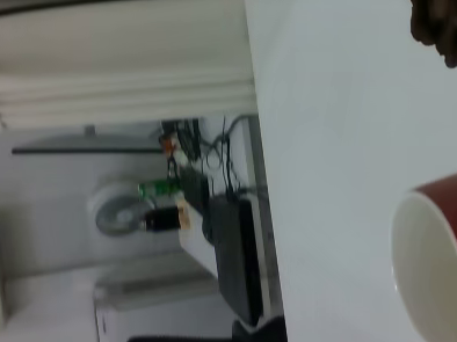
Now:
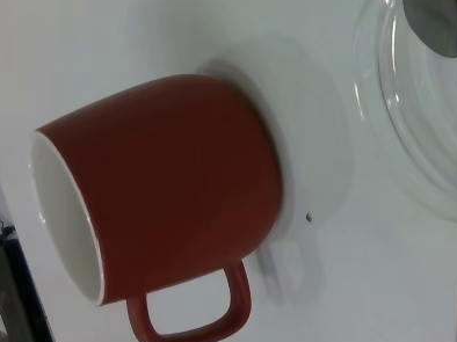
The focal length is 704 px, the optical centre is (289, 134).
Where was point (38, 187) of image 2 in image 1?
[393, 231]
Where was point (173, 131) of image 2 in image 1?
out of view
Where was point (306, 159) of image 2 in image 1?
out of view
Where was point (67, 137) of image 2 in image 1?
[452, 210]
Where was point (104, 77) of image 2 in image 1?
[427, 116]
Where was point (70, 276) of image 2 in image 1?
[408, 317]
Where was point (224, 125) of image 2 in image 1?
out of view
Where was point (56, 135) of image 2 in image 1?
[440, 204]
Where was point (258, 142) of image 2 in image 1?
out of view
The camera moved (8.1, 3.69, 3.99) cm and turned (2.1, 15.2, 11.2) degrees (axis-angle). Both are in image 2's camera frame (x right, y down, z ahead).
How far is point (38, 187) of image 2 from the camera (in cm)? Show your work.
Same point in image 1: (393, 231)
Lens distortion: small
Without the rotation = (393, 231) rotated by (-2.1, -15.2, -11.2) degrees = (226, 253)
Shift in x = 226 - 38 = 188 px
Pixels from centre = 226 - 289 = -63 px
Depth = (focal length × move right - pixels from centre × move ahead) / shift = (704 × 8.1 - (-63) × 3.99) / 188 = (5702.4 - (-251.37)) / 188 = 5953.77 / 188 = 31.7 cm
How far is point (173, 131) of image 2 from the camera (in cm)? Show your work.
Same point in image 1: out of view, so can't triangulate
Estimated depth ≈ 28.5 cm
